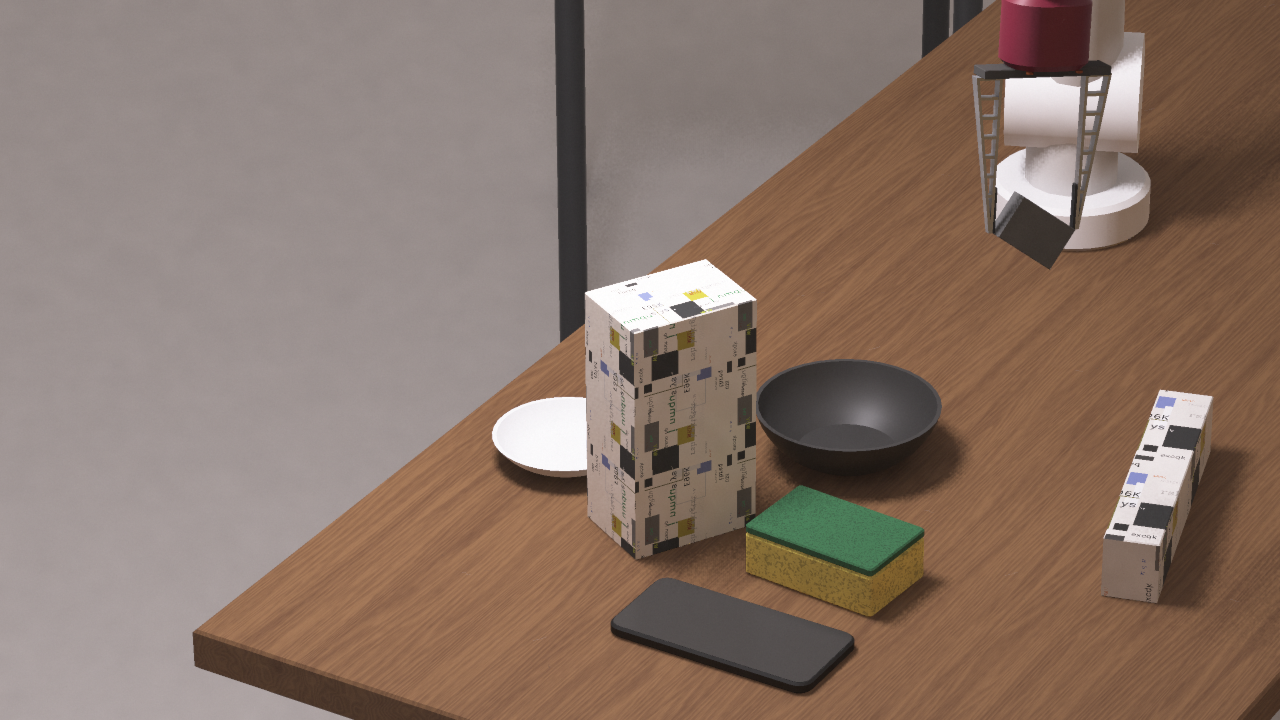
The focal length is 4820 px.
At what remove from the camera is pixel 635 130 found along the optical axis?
524.8 centimetres

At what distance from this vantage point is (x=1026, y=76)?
304.6cm

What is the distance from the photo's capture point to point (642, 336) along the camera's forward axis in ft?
10.26

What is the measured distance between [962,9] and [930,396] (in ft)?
4.28

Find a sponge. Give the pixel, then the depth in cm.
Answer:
(834, 550), 314.3 cm

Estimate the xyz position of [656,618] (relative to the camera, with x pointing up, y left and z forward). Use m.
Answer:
(-0.168, -0.011, 3.127)

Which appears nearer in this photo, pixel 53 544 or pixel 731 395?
pixel 731 395

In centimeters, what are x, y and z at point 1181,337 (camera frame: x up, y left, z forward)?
(1.6, -39.0, 347.2)

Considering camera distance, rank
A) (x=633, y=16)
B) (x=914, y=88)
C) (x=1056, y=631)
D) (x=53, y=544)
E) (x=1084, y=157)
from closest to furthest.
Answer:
(x=1056, y=631) → (x=1084, y=157) → (x=914, y=88) → (x=53, y=544) → (x=633, y=16)

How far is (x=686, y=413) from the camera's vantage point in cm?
317.3

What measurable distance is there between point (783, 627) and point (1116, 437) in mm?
352

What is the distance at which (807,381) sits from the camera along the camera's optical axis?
335.9cm

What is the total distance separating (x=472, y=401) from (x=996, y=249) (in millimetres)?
1216

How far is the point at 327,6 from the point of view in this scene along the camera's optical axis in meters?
5.54

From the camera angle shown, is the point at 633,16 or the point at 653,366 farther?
the point at 633,16

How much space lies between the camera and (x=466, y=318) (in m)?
4.87

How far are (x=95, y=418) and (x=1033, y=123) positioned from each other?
142.6 centimetres

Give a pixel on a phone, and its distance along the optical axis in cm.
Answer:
(733,635), 310.8 cm

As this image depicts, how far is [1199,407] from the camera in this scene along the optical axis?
3.29 metres
